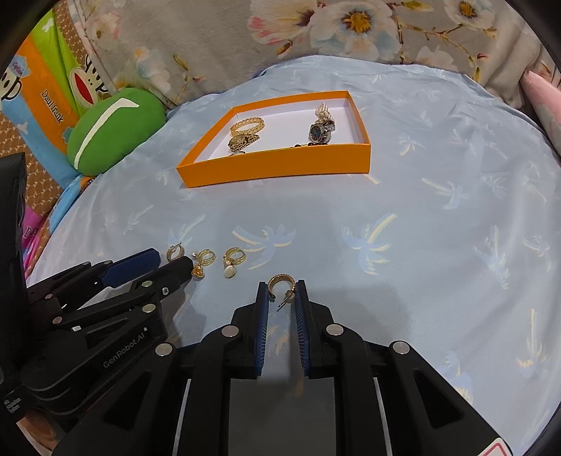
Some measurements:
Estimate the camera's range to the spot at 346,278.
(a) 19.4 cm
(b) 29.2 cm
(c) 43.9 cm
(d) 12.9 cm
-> d
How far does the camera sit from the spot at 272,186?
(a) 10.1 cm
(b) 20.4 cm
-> b
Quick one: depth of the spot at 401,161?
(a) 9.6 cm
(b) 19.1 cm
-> b
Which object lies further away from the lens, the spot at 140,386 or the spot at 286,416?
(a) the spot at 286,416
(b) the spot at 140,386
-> a
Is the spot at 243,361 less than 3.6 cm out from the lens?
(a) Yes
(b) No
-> b
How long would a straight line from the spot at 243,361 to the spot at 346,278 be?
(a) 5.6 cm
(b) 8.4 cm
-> b
